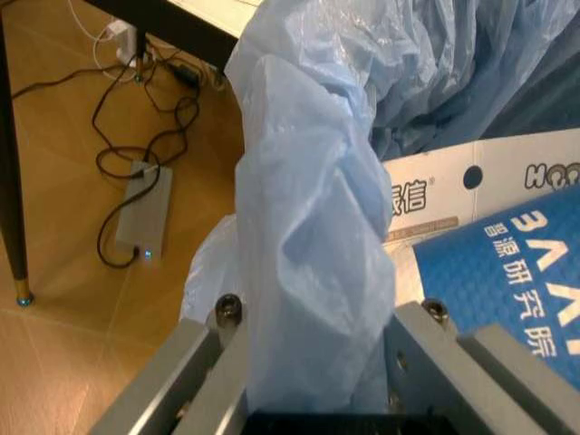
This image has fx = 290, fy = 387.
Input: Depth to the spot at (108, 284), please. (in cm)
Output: Approximately 87.3 cm.
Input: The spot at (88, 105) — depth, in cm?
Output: Estimated at 108.8 cm.
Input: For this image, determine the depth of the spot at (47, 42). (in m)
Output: 1.129 m from the camera.
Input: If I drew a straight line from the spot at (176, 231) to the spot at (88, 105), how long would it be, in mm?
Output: roughly 499 mm
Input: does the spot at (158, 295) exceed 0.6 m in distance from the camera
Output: Yes
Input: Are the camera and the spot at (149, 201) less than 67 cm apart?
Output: No
